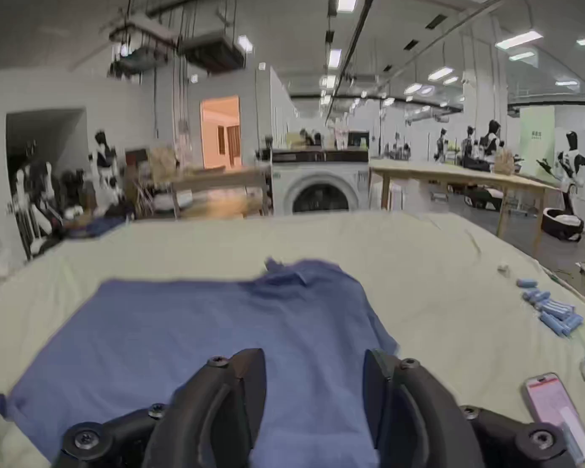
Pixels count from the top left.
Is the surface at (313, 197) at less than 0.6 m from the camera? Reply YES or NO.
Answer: NO
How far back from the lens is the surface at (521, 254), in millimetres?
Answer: 528 mm
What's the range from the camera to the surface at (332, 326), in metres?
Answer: 0.348 m
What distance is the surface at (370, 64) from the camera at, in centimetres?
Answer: 650.2 cm
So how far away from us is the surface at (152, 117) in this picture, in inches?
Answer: 203.1 in
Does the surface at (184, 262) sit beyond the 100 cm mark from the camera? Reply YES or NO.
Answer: NO
